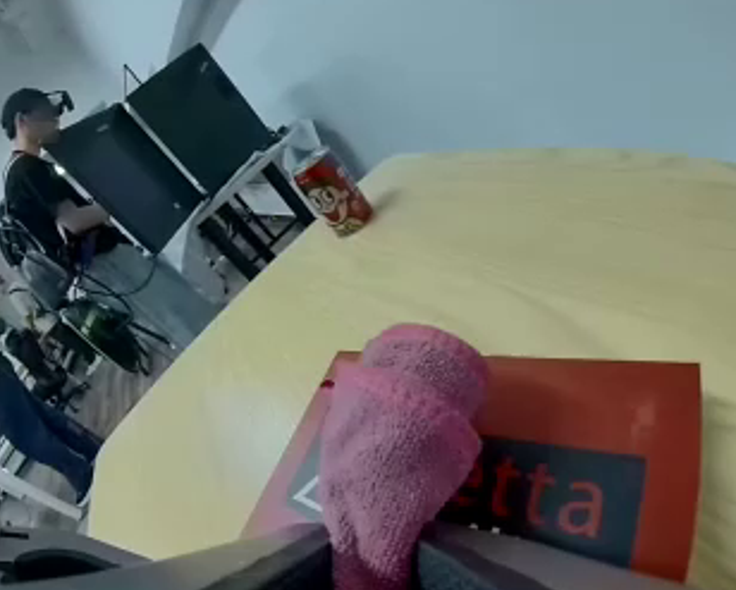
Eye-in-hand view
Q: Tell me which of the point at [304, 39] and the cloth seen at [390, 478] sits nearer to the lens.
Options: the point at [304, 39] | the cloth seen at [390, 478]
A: the cloth seen at [390, 478]
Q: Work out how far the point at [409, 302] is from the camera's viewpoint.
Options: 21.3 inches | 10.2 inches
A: 10.2 inches
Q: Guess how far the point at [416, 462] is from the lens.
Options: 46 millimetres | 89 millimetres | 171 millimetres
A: 89 millimetres
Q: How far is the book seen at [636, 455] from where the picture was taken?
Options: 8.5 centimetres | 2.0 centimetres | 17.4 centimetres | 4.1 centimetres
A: 8.5 centimetres
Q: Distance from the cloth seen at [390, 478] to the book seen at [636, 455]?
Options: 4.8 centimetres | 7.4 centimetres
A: 7.4 centimetres
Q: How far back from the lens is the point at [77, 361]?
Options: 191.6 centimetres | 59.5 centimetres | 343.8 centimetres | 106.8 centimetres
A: 343.8 centimetres
